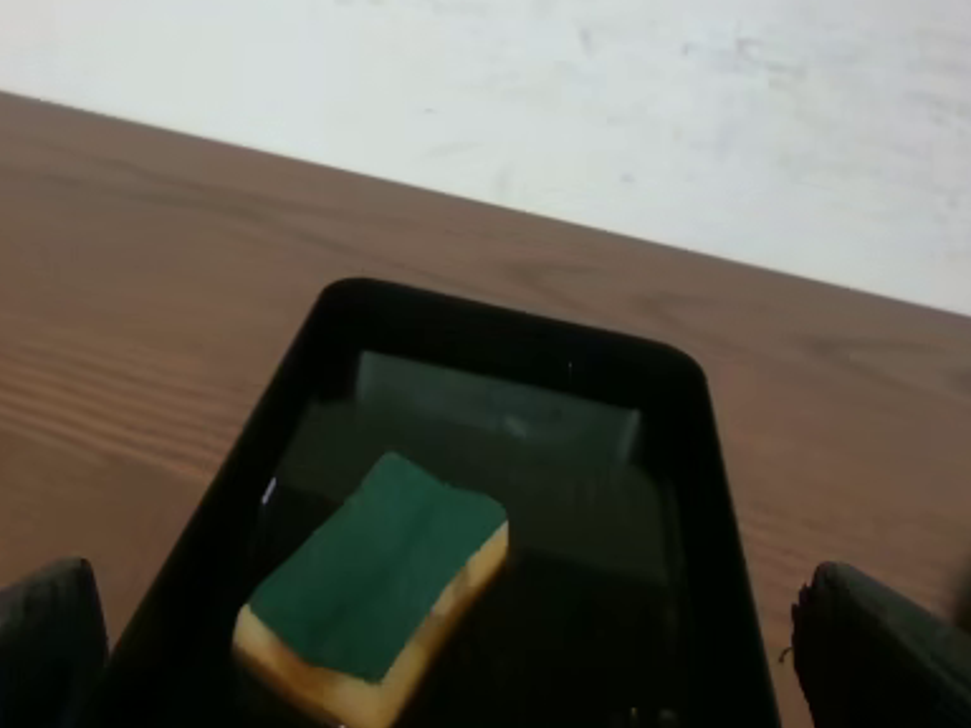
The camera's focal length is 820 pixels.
would the sponge be more than 8 cm across
no

Give the true size of the sponge along its longest axis.
roughly 9.1 cm

Find the distance between the sponge and the camera.
roughly 25.4 cm

